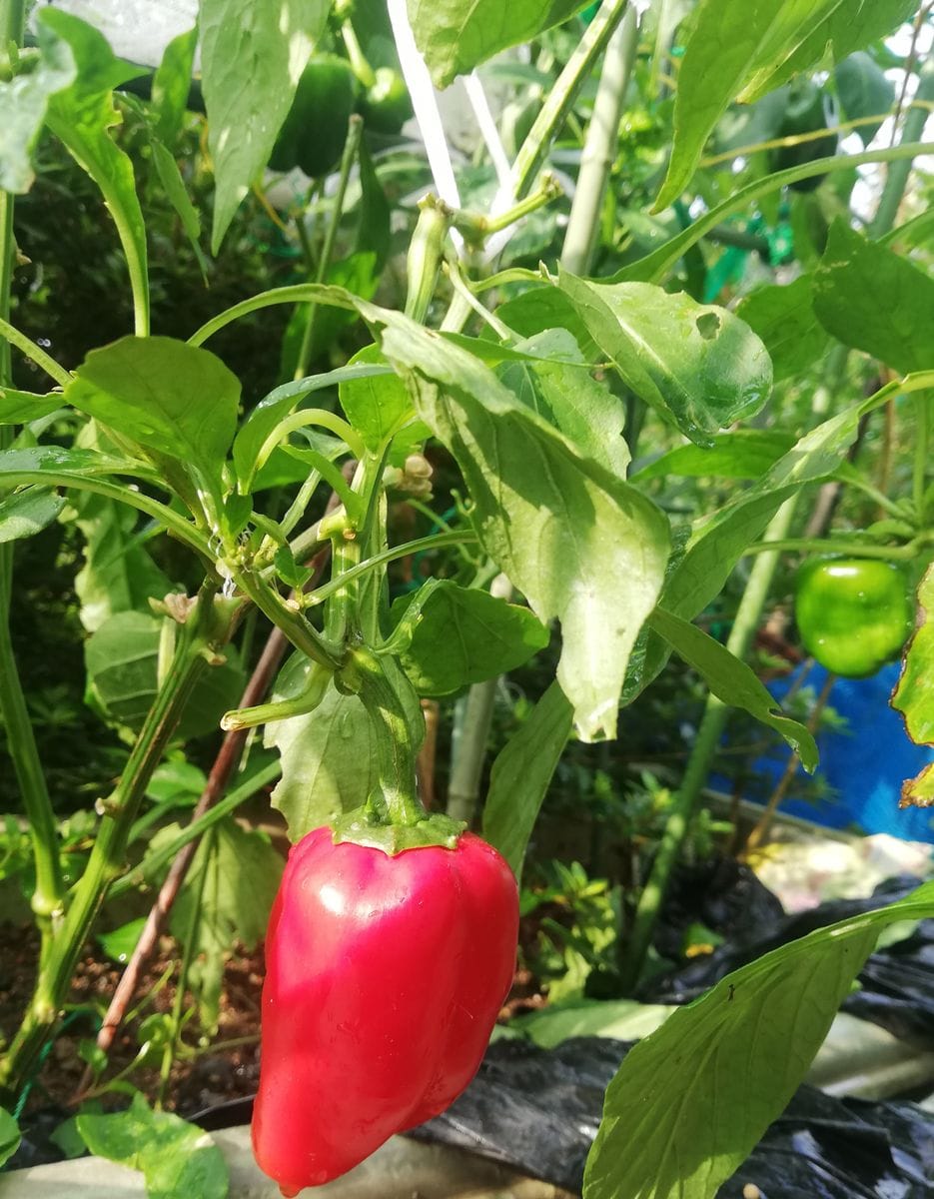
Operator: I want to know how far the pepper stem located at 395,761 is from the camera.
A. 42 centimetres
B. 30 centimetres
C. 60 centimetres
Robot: B
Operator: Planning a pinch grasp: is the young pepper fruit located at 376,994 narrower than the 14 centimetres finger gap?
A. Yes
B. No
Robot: A
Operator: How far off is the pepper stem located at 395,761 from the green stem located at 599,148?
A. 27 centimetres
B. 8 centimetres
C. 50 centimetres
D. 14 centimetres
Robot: A
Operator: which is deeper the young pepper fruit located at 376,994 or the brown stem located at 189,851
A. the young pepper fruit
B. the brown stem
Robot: B
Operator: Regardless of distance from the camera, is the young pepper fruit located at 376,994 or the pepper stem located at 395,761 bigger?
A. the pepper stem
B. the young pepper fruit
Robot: B
